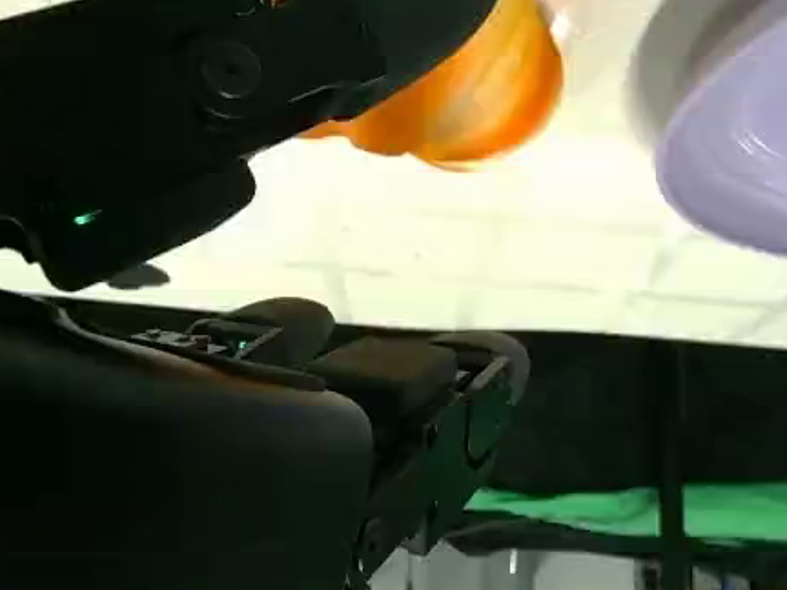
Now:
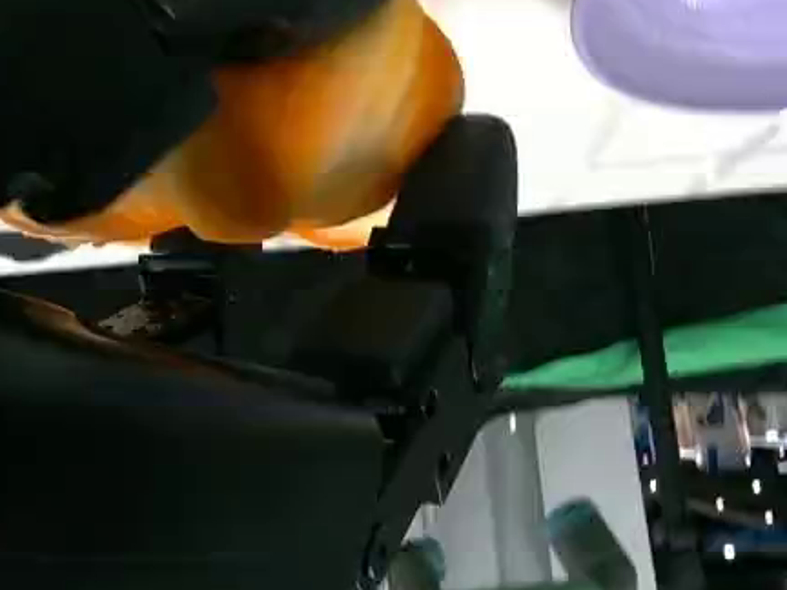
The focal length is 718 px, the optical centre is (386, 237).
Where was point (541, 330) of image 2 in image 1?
[564, 461]
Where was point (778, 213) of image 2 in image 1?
out of view
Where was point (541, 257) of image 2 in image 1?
[574, 389]
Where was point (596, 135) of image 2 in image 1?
[653, 264]
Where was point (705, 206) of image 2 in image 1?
[744, 361]
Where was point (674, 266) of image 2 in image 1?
[704, 422]
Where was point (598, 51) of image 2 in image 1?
[672, 180]
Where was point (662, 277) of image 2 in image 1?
[690, 431]
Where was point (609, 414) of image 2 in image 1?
[614, 576]
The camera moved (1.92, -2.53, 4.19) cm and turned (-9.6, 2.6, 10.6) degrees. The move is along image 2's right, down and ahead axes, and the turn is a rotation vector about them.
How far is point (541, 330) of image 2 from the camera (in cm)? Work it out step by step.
Match in image 1: (564, 461)
Lens distortion: small
Without the rotation = (564, 461) rotated by (9.6, -2.6, -10.6) degrees = (550, 302)
Parallax in y = 302 - 330 = -28 px
Pixels from centre = 302 - 237 = 65 px
Depth = (focal length × move down - pixels from centre × move ahead) / parallax = (718 × (-2.53) - 65 × 4.19) / (-28) = (-1816.54 - 272.35) / (-28) = -2088.89 / (-28) = 74.6 cm
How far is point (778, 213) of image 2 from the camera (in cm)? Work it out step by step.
Match in image 1: out of view, so can't triangulate
Depth by eye ≈ 76.4 cm
